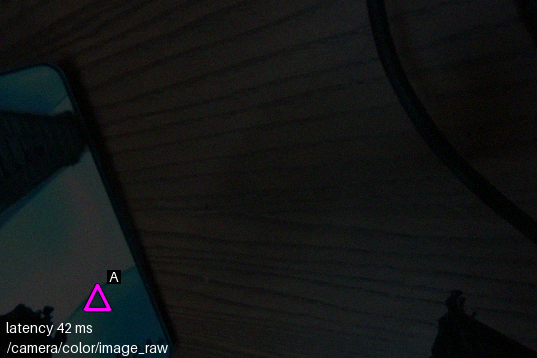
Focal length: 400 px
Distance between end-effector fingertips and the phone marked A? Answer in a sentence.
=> The gap is 0.126 metres.
